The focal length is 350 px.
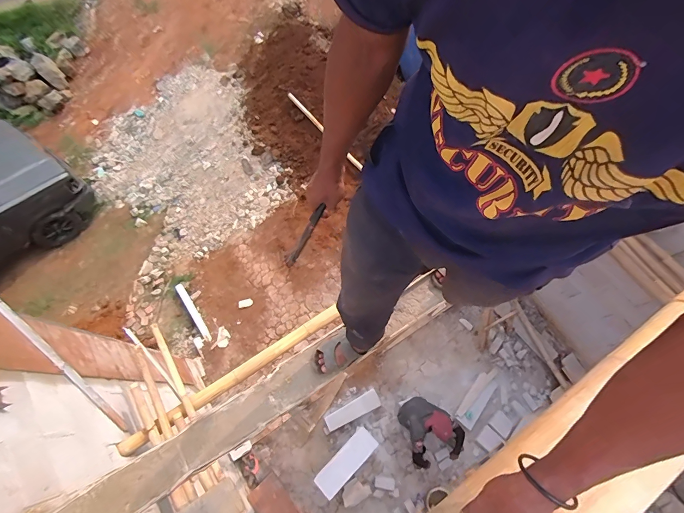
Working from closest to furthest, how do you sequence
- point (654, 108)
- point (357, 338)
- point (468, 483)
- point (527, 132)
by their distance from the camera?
point (654, 108)
point (527, 132)
point (468, 483)
point (357, 338)

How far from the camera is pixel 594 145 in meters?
0.224

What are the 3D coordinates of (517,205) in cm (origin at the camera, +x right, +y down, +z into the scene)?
(14.0, -4.1, 28.1)

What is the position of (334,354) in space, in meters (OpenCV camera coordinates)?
(-0.025, 0.329, 1.173)

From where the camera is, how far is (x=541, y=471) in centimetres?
36.6

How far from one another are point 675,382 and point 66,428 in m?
2.347

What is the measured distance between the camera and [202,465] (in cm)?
109.9

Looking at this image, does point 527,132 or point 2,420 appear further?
point 2,420

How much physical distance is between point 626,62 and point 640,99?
23mm

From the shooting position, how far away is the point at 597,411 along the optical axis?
0.338 metres

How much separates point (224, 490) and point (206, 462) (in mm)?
1031

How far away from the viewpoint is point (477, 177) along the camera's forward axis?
0.324 meters

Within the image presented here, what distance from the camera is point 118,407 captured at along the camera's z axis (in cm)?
223.8

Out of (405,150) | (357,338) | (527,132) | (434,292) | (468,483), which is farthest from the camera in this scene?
(434,292)

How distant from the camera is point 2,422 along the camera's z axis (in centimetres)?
142.7

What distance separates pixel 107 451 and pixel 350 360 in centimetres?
170.0

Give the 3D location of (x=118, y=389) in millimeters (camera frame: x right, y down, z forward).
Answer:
(-1493, 888, 2350)

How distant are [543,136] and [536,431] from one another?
1.534ft

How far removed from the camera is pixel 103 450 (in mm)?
1943

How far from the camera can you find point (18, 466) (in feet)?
4.599

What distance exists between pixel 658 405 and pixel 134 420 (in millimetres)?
2680

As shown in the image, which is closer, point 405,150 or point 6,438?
point 405,150

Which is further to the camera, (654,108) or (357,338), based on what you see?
(357,338)
